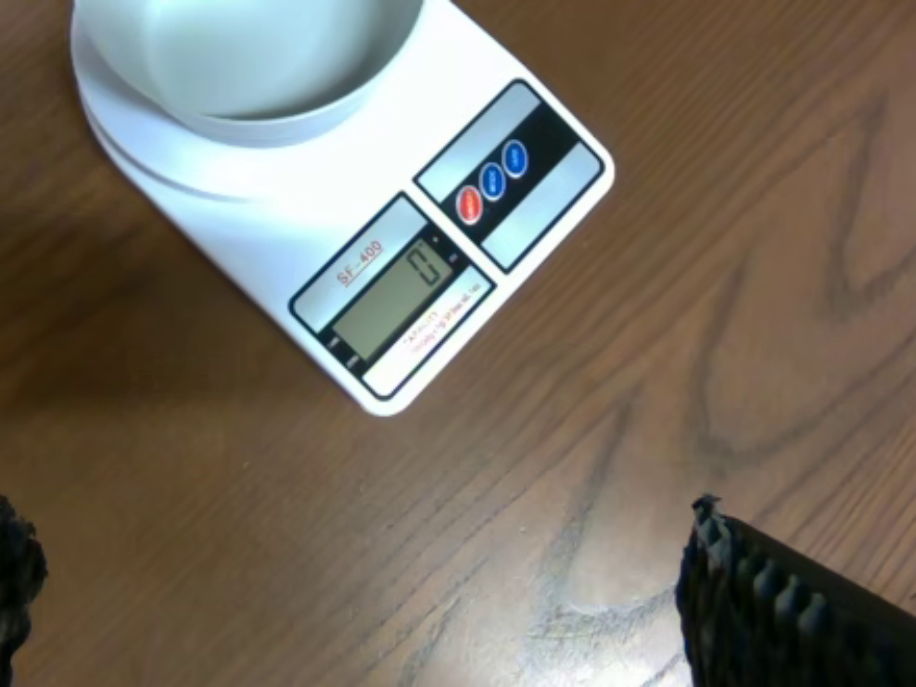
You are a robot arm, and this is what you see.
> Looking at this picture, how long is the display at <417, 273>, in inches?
2.0in, roughly.
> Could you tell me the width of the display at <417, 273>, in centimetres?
It's about 2.0cm across.
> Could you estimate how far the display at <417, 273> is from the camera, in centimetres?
The camera is 27.3cm from the display at <417, 273>.
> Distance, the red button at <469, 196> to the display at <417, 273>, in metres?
Just about 0.040m.
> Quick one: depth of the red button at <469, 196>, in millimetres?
Somewhere near 280mm.
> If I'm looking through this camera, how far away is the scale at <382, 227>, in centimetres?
Depth: 27.3cm.
